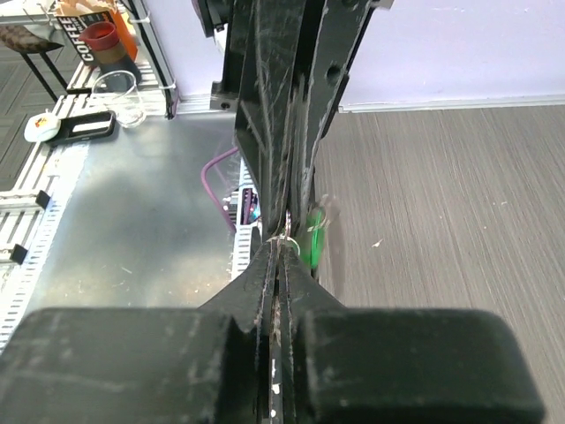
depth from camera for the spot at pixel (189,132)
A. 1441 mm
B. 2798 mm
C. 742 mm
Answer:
C
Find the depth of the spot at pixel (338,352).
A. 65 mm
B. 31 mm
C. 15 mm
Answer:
B
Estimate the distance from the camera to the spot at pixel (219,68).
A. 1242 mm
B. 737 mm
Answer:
B
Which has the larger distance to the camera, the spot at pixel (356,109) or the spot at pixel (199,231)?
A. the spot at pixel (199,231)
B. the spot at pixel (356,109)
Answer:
B
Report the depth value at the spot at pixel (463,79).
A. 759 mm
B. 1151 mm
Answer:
A
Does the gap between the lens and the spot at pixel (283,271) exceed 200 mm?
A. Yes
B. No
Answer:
B
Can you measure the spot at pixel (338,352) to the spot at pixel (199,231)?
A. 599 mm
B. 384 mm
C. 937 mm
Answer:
A
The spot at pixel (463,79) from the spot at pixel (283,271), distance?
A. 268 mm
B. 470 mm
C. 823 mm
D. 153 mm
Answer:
C
